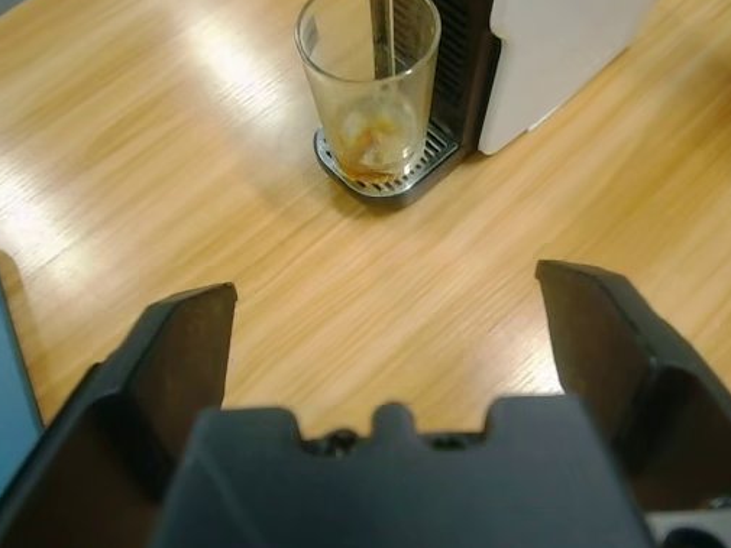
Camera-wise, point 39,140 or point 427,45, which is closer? Point 427,45.
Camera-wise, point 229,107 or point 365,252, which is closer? Point 365,252.
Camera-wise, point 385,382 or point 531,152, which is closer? Point 385,382.
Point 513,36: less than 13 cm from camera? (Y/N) N
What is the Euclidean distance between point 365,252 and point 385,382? About 9.0 cm.
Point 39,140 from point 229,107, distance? Close to 15.0 cm.
